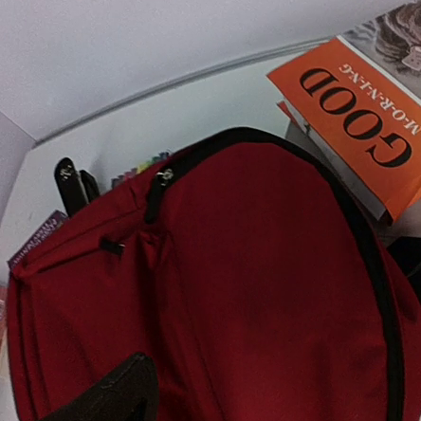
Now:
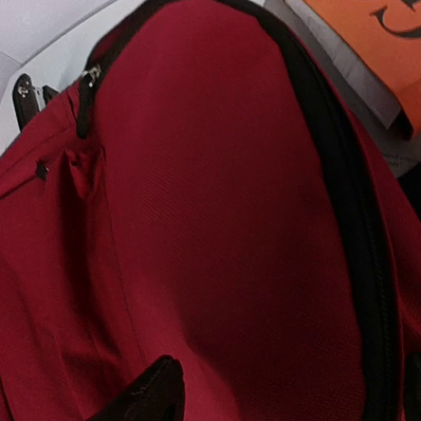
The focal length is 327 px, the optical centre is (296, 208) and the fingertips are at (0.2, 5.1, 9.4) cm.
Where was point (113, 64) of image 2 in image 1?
[186, 173]
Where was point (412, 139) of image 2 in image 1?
[392, 225]
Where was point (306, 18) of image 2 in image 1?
[324, 149]
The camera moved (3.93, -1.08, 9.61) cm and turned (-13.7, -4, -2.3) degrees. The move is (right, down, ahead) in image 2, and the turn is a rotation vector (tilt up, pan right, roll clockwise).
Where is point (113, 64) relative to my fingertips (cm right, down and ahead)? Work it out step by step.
Same point in image 1: (186, 173)
Lens distortion: too large to triangulate
Depth ~ 15.5 cm
Right of the camera ~ -10.5 cm
Down from the camera ~ -8.2 cm
From the fingertips = (right, down, depth) - fingertips = (-10.5, -8.2, 15.5) - (0.2, 5.1, 9.4) = (-10.7, -13.3, 6.1) cm
Would closing now pinch that exact spot? no
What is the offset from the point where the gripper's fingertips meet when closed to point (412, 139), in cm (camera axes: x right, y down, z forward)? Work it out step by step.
Same point in image 1: (392, 225)
Lens distortion: too large to triangulate
Depth ~ 14.2 cm
Right of the camera ~ 5.4 cm
Down from the camera ~ -3.2 cm
From the fingertips = (right, down, depth) - fingertips = (5.4, -3.2, 14.2) - (0.2, 5.1, 9.4) = (5.2, -8.3, 4.8) cm
Would closing now pinch that exact spot? no
